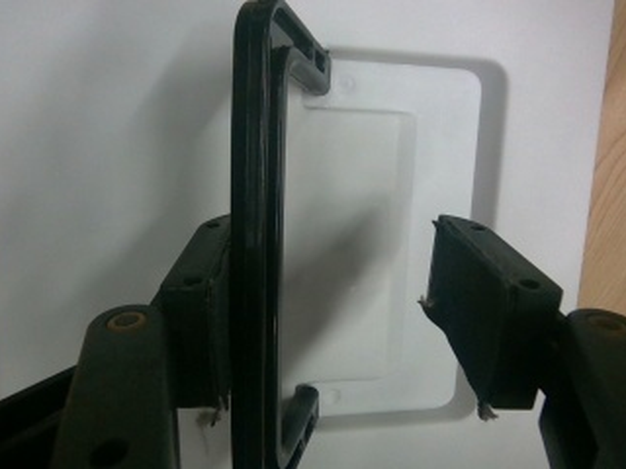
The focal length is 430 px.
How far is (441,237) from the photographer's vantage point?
100 mm

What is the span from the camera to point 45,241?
118mm

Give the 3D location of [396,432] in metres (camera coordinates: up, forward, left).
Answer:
(-0.065, 0.139, -0.027)

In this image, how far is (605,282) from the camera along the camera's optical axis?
0.553 feet

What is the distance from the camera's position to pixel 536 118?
136 millimetres

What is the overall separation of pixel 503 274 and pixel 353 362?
0.071 meters

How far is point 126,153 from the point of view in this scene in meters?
0.118

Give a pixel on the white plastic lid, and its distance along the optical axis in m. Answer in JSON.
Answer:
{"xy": [85, 147], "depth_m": 0.116}

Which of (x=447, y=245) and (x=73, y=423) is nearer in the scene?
(x=73, y=423)

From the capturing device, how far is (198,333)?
0.070 metres

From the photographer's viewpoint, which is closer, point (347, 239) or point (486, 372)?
point (486, 372)

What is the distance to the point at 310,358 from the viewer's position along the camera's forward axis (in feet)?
0.433

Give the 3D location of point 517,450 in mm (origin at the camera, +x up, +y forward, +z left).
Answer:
(-72, 142, -68)

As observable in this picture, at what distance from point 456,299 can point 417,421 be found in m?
0.068

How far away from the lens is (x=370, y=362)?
0.136 m

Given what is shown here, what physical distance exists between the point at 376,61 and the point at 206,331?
0.095 m

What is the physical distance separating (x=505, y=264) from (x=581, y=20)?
10.3cm
